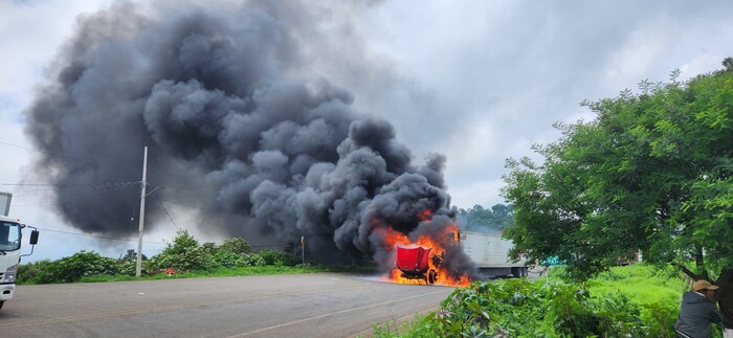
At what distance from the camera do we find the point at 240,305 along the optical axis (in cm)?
1252

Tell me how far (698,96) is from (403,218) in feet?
85.3

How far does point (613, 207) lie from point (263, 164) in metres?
38.8

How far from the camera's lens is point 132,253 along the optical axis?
30125mm

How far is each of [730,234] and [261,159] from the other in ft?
133

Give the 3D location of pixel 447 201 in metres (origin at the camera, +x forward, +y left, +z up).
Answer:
(32.97, -6.00, -2.40)

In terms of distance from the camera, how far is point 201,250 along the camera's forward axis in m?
27.9

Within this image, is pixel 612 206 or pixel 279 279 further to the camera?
pixel 279 279

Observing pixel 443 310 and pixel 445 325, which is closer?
pixel 445 325

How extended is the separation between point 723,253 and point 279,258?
32.1 m

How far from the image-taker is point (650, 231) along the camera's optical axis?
6.22 metres

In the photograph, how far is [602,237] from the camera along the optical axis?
646 centimetres

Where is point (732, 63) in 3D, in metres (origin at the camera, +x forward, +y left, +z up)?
(10.94, -8.97, 2.59)

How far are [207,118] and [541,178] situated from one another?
44.2 metres

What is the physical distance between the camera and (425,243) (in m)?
27.9

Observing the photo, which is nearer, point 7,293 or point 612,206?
point 612,206

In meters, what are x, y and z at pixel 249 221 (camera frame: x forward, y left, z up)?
(46.22, 12.09, -5.42)

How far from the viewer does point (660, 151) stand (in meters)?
5.16

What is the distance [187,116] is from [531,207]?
43.2 meters

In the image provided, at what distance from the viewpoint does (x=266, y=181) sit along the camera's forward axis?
134 ft

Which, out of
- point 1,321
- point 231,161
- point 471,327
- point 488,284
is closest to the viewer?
point 471,327

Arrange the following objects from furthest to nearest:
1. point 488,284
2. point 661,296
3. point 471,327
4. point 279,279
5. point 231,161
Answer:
point 231,161 > point 279,279 > point 661,296 > point 488,284 > point 471,327

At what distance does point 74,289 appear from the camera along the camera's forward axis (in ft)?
54.2
